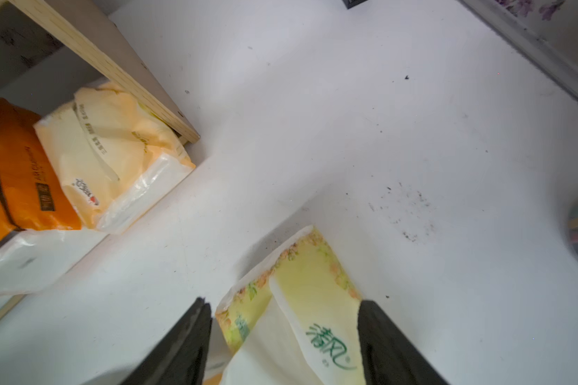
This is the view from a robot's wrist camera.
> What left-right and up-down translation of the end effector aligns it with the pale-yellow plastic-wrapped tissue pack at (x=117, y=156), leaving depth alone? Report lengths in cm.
Depth aside, aligning with the pale-yellow plastic-wrapped tissue pack at (x=117, y=156) needs a move of 13.7 centimeters left and 1.6 centimeters up.
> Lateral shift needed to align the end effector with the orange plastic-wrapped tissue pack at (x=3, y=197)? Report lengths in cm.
The side offset from the fingertips to the orange plastic-wrapped tissue pack at (x=3, y=197) works out to 21.2 centimeters left.
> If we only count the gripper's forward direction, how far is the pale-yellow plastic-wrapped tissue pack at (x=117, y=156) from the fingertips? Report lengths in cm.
The fingertips would draw even with the pale-yellow plastic-wrapped tissue pack at (x=117, y=156) after a forward move of 12.1 centimeters.
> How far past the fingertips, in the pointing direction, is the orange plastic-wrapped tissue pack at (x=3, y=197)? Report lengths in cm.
The approach-axis offset between the TCP and the orange plastic-wrapped tissue pack at (x=3, y=197) is 9.1 centimeters.
